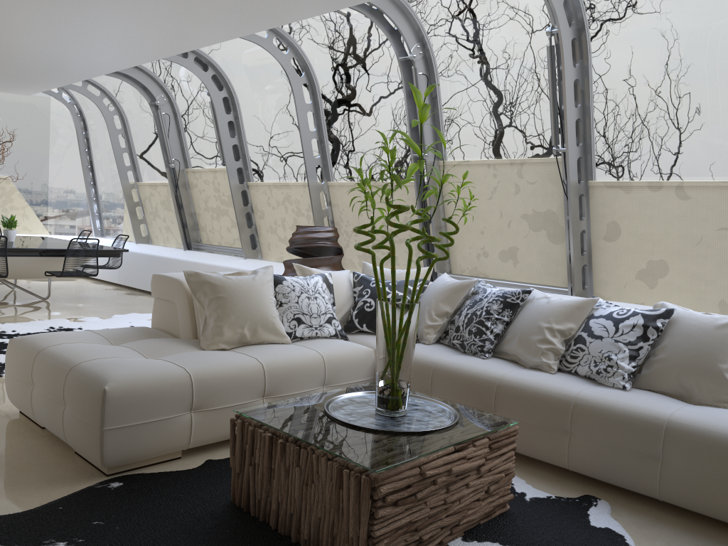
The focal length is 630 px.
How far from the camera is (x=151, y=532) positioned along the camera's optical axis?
2488mm

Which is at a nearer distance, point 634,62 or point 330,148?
point 634,62

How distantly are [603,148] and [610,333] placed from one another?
2000mm

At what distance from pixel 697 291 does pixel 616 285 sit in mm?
604

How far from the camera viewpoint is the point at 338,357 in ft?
13.0

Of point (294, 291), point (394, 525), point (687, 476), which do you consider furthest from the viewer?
point (294, 291)

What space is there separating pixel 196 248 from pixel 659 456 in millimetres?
7676

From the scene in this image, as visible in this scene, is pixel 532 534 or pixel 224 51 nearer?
pixel 532 534

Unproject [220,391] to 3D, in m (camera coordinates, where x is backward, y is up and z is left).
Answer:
(-3.33, -0.63, 0.76)

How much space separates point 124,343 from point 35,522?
148 cm

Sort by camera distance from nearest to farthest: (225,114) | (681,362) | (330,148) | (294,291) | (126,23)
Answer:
(681,362), (294,291), (126,23), (330,148), (225,114)

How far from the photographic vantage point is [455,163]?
5844mm

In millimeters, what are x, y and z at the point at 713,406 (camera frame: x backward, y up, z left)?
(-3192, -675, -1769)

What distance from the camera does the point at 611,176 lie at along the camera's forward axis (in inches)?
195

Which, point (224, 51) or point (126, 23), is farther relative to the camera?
point (224, 51)

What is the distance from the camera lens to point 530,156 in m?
5.39

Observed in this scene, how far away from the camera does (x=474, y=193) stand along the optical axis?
581 centimetres

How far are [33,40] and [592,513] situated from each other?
6.51 metres

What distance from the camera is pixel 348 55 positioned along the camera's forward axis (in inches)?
250

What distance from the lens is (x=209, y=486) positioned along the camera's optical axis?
2.95 m

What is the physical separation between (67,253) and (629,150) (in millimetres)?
6098

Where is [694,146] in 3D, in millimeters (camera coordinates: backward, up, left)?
(-4484, 898, -2349)

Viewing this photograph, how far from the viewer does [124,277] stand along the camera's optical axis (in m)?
10.2
